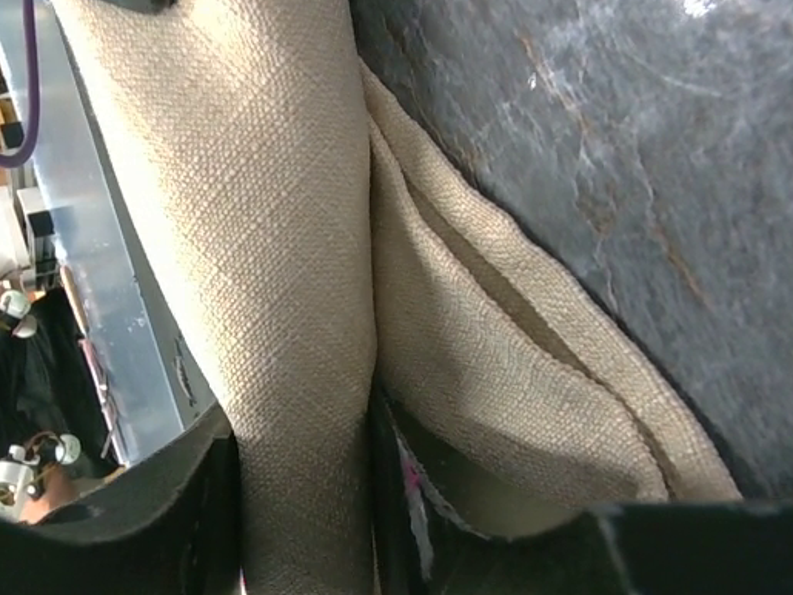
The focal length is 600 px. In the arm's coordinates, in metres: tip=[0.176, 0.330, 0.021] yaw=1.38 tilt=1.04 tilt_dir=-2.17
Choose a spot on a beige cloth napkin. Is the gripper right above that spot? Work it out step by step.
Beige cloth napkin: at (256, 144)
Going straight down, the gripper lands at: (359, 379)
Error right in the picture ≈ 0.014 m (measured parallel to the ground, though from here the point appears left of the landing spot)
Error up in the picture ≈ 0.067 m
Picture right, in the arm's axes = (cos(yaw), sin(yaw)) = (cos(1.38), sin(1.38)) = (0.190, 0.982)
Picture up, in the arm's axes = (-sin(yaw), cos(yaw)) = (-0.982, 0.190)
Move = error right × picture right + error up × picture up = 0.014 × (0.190, 0.982) + 0.067 × (-0.982, 0.190) = (-0.063, 0.026) m
Goal = tip + move = (0.176, 0.330) + (-0.063, 0.026) = (0.113, 0.356) m
Distance to move = √((-0.063)² + 0.026²) = 0.068 m
Lined up (within 0.02 m)? 0.068 ≥ 0.02, so no
